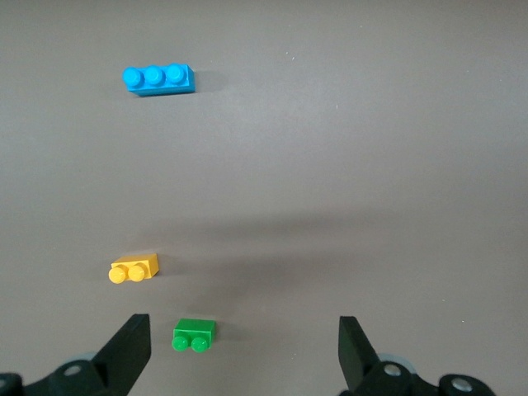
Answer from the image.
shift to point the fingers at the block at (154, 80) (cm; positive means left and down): [+15.2, -21.1]
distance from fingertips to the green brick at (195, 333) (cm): 40.9
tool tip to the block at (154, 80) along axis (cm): 31.5
